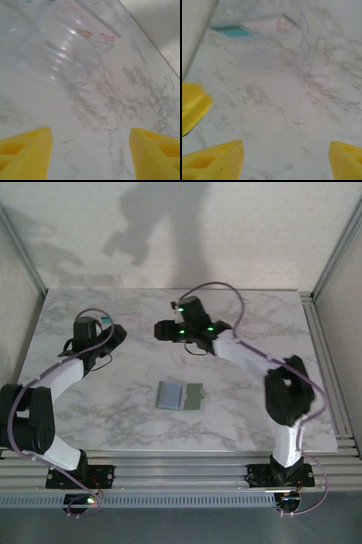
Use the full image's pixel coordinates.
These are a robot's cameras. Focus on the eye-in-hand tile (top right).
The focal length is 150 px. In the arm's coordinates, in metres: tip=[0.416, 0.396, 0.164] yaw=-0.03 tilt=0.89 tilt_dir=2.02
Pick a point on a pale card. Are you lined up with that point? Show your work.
Pale card: at (276, 24)
Spot straight below the gripper: (336, 145)
Error right in the picture ≈ -0.052 m
Error up in the picture ≈ 0.172 m
Picture right, in the arm's axes = (cos(yaw), sin(yaw)) = (cos(-0.03), sin(-0.03)) = (1.000, -0.030)
Picture up, in the arm's axes = (-sin(yaw), cos(yaw)) = (0.030, 1.000)
Move = error right · picture right + error up · picture up = -0.052 · (1.000, -0.030) + 0.172 · (0.030, 1.000) = (-0.047, 0.174) m
Goal = tip + move = (0.416, 0.396) + (-0.047, 0.174) = (0.369, 0.570) m
Distance to move = √((-0.047)² + 0.174²) = 0.180 m
Lined up (within 0.02 m)? 0.180 ≥ 0.02, so no
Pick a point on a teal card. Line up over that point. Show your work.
Teal card: at (233, 30)
Spot straight below the gripper: (336, 145)
Error right in the picture ≈ -0.152 m
Error up in the picture ≈ 0.206 m
Picture right, in the arm's axes = (cos(yaw), sin(yaw)) = (cos(-0.03), sin(-0.03)) = (1.000, -0.030)
Picture up, in the arm's axes = (-sin(yaw), cos(yaw)) = (0.030, 1.000)
Move = error right · picture right + error up · picture up = -0.152 · (1.000, -0.030) + 0.206 · (0.030, 1.000) = (-0.146, 0.211) m
Goal = tip + move = (0.416, 0.396) + (-0.146, 0.211) = (0.270, 0.607) m
Distance to move = √((-0.146)² + 0.211²) = 0.257 m
Lined up before moving (within 0.02 m)? 0.257 ≥ 0.02, so no
